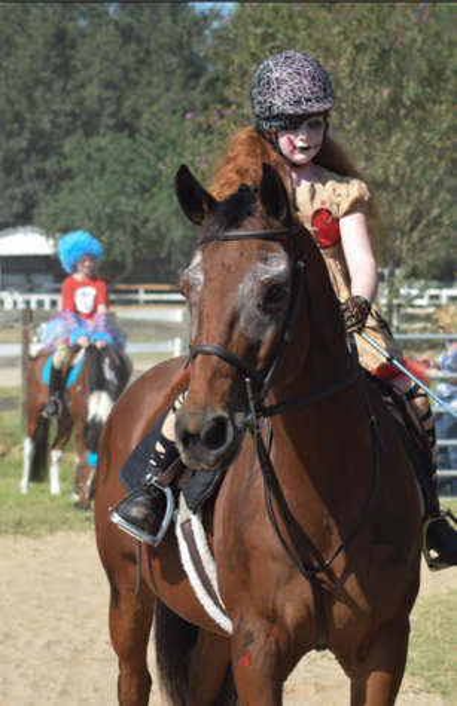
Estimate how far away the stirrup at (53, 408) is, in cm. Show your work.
Edges: (55, 394), (55, 418)
Actual size ≈ 26.7 cm
Apparent size = 418 - 394 = 24 px
Focal length ≈ 1670 px
Distance from the camera = focal length · actual size / apparent size = 1670 · 26.7 / 24 = 1857.9 cm
